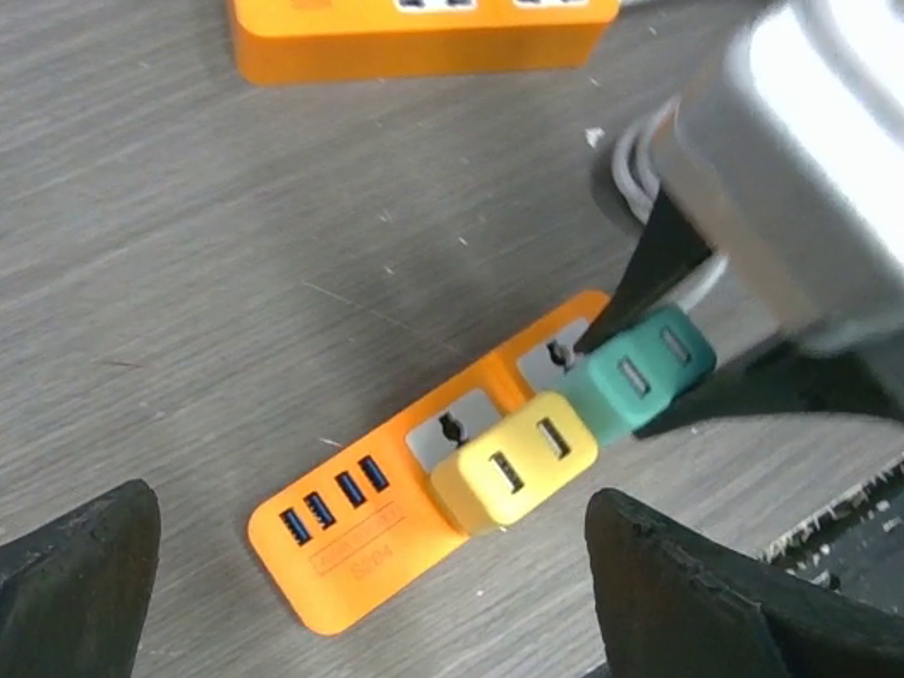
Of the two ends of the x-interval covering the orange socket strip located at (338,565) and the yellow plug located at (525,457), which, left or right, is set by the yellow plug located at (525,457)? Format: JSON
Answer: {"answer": "right"}
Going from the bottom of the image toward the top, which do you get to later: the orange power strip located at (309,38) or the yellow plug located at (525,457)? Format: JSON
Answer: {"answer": "the orange power strip"}
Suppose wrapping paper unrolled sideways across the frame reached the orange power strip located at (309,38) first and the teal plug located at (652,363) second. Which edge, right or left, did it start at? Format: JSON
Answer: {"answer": "left"}
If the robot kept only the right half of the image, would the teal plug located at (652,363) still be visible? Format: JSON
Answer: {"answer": "yes"}
